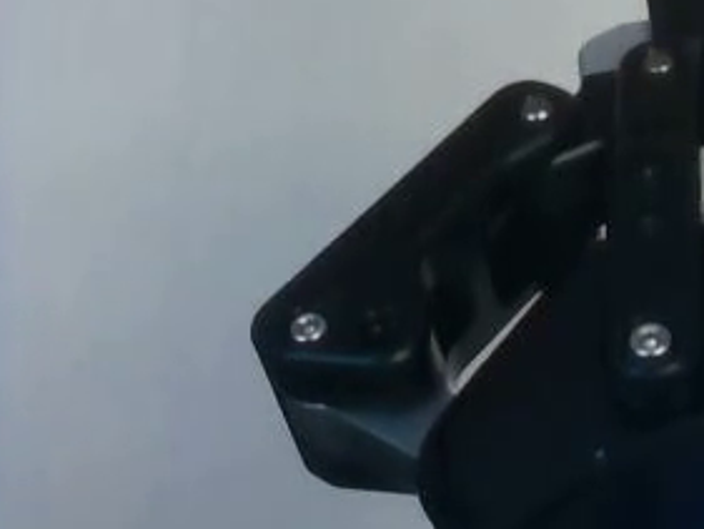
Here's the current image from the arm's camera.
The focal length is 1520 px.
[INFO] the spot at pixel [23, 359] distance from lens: 508 millimetres.
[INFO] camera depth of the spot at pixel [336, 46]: 463 millimetres.
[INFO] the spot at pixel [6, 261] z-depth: 502 millimetres.
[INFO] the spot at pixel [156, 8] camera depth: 473 millimetres.
